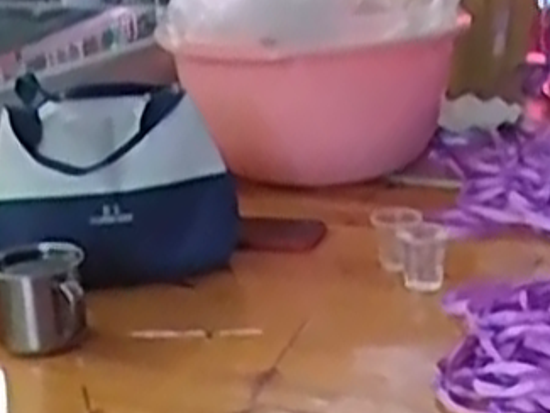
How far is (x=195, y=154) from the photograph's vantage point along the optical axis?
43.68 inches

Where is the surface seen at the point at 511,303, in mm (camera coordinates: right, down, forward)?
(202, 83, 968)

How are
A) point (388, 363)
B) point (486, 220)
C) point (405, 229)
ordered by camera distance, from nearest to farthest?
point (388, 363)
point (405, 229)
point (486, 220)

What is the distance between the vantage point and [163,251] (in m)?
1.098

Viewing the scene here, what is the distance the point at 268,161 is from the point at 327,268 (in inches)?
13.89

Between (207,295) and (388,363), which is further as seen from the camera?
(207,295)

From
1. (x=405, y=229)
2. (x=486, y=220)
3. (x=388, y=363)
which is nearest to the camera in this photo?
(x=388, y=363)

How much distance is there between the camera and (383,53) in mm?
1357

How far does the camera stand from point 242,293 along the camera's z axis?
117.5cm

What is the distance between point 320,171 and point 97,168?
422 millimetres

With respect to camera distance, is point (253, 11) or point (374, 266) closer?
point (374, 266)

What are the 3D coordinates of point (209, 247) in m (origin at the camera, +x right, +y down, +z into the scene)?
(-0.065, 0.041, 1.114)

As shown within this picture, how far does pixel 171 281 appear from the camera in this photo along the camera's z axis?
43.25 inches

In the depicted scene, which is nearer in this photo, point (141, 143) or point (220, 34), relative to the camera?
point (141, 143)

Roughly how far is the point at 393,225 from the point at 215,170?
18.3cm

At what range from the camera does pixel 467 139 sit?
1.606m

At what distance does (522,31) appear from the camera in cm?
211.0

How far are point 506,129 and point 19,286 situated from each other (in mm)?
861

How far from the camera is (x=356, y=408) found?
2.812ft

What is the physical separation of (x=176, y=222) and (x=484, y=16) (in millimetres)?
902

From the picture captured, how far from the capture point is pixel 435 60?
142.8 centimetres

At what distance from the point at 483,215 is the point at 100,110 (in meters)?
0.448

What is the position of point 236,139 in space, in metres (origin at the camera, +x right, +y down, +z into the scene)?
(-0.050, -0.086, 1.454)
